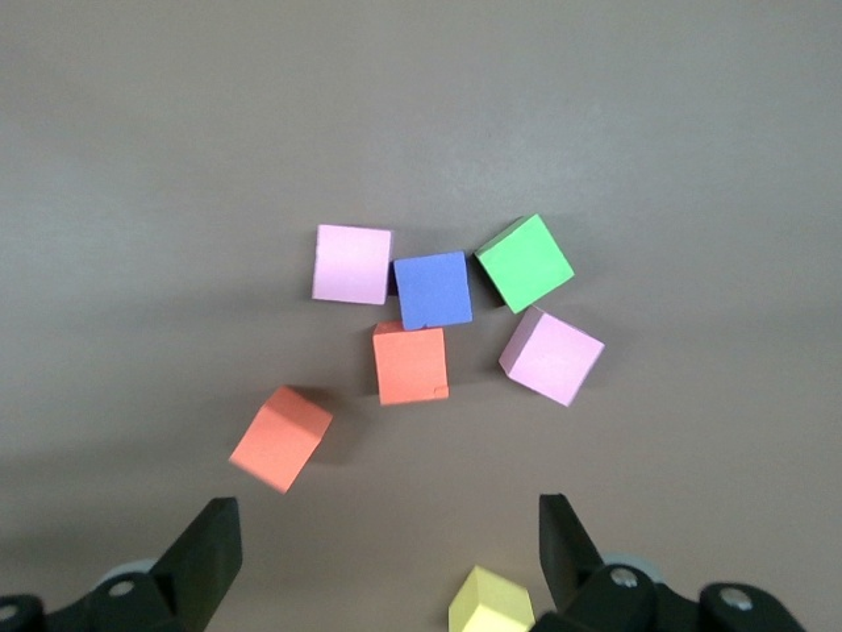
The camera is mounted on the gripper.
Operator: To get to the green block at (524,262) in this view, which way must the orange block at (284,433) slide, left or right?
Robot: Right.
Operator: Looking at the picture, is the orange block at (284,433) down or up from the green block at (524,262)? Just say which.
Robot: Down.
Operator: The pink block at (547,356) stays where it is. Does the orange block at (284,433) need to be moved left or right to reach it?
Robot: Right.
